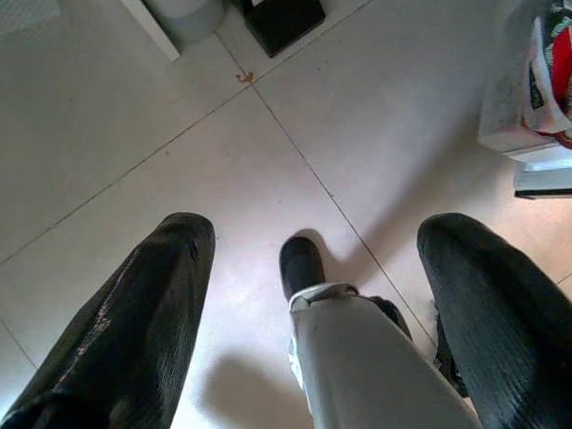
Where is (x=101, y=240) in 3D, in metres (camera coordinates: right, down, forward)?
(-0.305, 0.042, 0.632)

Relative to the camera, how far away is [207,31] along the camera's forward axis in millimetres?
607

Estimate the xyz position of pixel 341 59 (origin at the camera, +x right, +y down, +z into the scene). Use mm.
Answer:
(92, -258, 624)

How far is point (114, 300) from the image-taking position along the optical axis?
6.3cm

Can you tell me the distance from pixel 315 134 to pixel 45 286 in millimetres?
514

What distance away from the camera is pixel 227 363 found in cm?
63.7

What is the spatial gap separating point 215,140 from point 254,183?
0.094 meters

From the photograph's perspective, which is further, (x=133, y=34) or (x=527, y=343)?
(x=133, y=34)

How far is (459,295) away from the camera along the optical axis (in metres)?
0.081

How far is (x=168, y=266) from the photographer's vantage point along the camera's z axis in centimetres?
7.1

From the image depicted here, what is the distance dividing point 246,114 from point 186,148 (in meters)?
0.114

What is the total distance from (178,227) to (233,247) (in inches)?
21.79

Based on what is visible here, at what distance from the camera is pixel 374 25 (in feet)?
2.037

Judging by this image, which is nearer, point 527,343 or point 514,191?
point 527,343

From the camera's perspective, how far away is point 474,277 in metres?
0.074

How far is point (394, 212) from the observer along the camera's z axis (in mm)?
629

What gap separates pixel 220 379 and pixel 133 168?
0.380 meters

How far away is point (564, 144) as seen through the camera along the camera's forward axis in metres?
0.407

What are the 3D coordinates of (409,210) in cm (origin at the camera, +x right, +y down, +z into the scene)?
(20.6, -0.8, 62.8)

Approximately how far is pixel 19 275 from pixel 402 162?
26.06 inches
